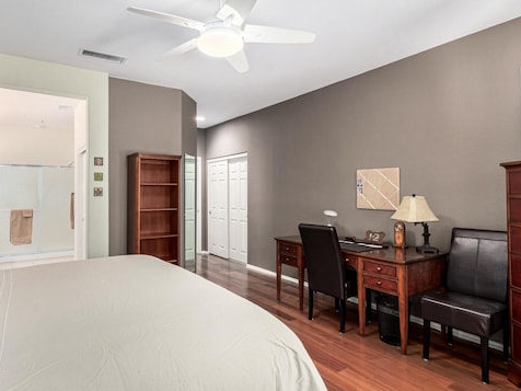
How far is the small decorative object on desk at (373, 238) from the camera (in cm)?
351.2
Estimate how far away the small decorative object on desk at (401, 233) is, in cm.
318.2
